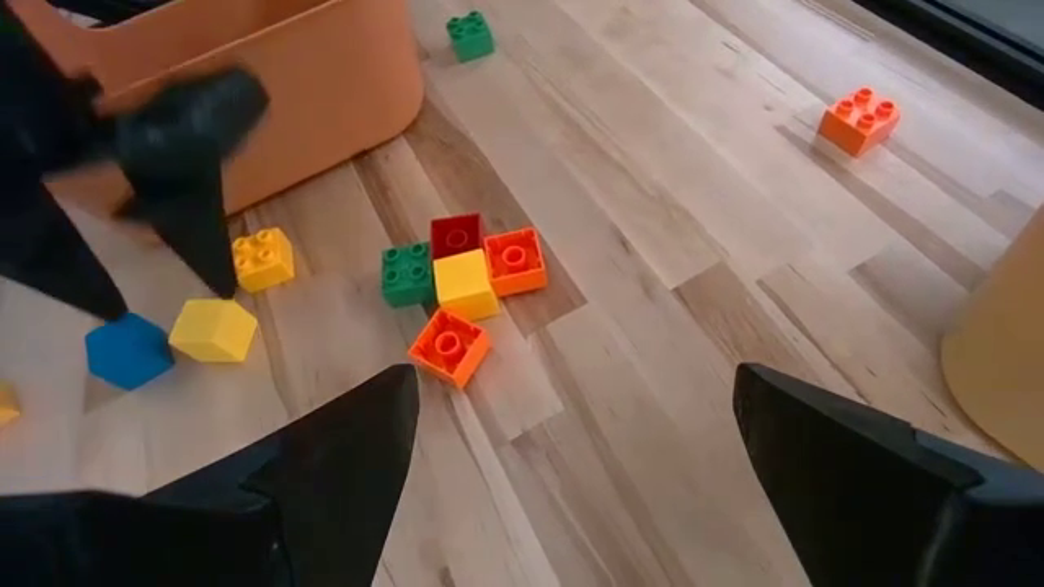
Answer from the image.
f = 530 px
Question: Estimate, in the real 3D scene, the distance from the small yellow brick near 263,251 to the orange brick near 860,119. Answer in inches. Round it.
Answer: Roughly 15 inches in a straight line.

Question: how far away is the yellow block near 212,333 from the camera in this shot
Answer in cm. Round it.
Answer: I'd say 30 centimeters.

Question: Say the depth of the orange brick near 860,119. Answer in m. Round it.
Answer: 0.33 meters.

